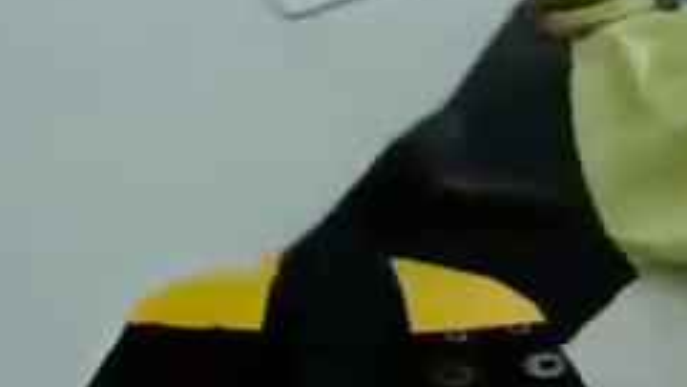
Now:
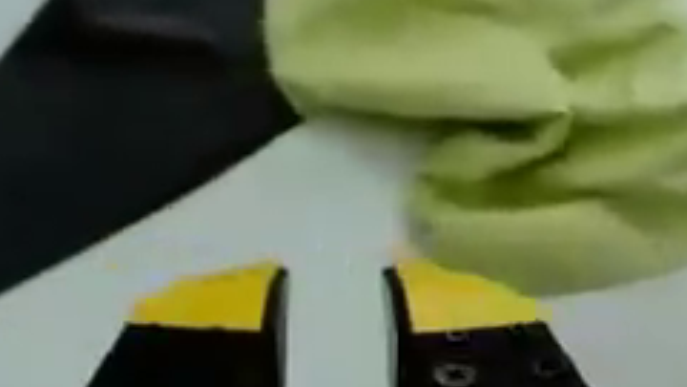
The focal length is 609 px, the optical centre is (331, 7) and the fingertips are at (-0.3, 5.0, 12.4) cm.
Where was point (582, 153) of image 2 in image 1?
out of view
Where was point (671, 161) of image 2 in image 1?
out of view
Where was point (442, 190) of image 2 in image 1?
out of view
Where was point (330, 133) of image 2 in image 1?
[663, 286]
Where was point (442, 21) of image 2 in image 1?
out of view
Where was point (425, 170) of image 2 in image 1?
out of view
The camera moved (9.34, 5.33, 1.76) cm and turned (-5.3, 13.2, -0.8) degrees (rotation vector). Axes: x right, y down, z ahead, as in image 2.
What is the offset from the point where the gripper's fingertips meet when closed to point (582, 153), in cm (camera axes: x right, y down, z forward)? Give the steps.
In image 1: out of view, so can't triangulate
Depth ≈ 21.7 cm
Right of the camera ≈ 9.7 cm
Down from the camera ≈ 5.7 cm
From the fingertips = (right, down, depth) - fingertips = (9.7, 5.7, 21.7) - (-0.3, 5.0, 12.4) = (10.0, 0.7, 9.3) cm
Between the fingers? no
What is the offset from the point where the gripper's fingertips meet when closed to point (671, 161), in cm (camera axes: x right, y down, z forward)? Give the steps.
In image 1: out of view, so can't triangulate
Depth ≈ 20.9 cm
Right of the camera ≈ 13.5 cm
Down from the camera ≈ 6.1 cm
From the fingertips = (right, down, depth) - fingertips = (13.5, 6.1, 20.9) - (-0.3, 5.0, 12.4) = (13.8, 1.1, 8.5) cm
Between the fingers? no
